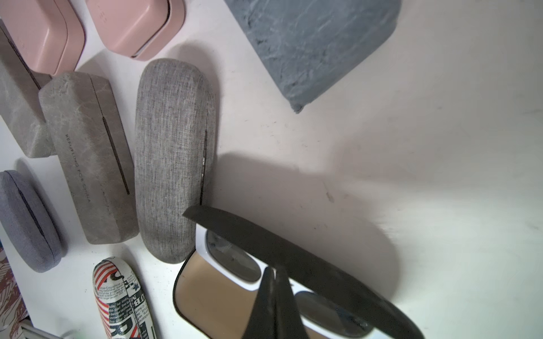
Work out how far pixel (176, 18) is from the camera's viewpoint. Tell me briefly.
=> The distance from the camera to pixel (176, 18) is 14.7 centimeters.
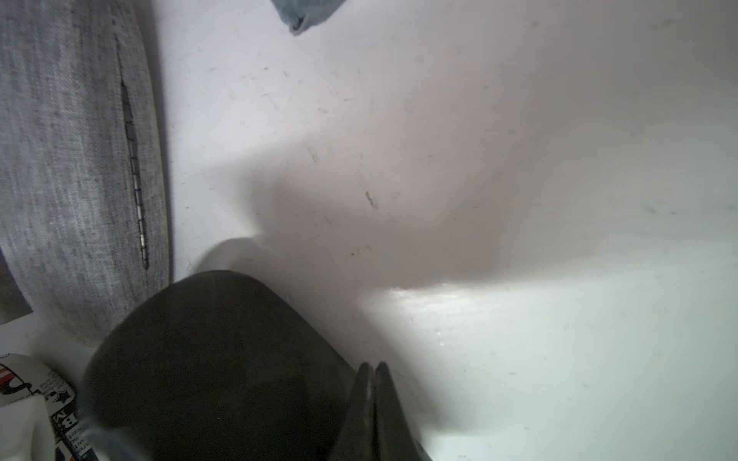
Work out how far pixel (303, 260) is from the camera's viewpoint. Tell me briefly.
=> The distance from the camera to pixel (303, 260) is 12.7 centimeters.
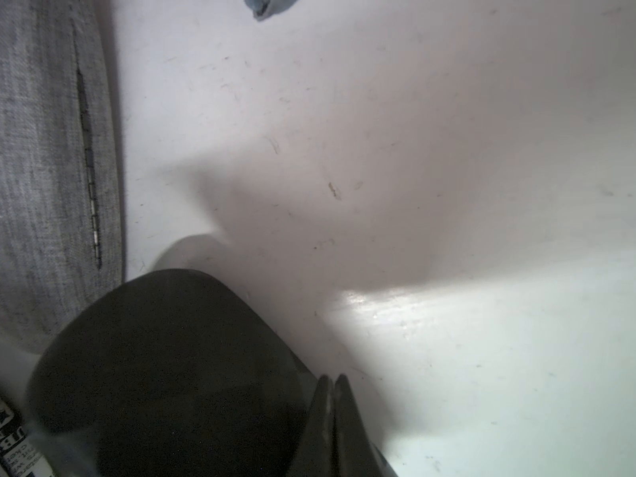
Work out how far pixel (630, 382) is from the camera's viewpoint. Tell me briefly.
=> The distance from the camera to pixel (630, 382) is 11.4 centimeters.
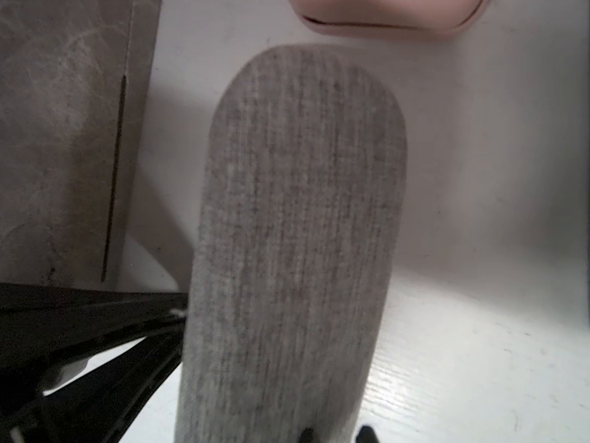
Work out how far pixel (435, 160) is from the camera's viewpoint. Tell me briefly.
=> The distance from the camera to pixel (435, 160) is 13.2 centimeters.
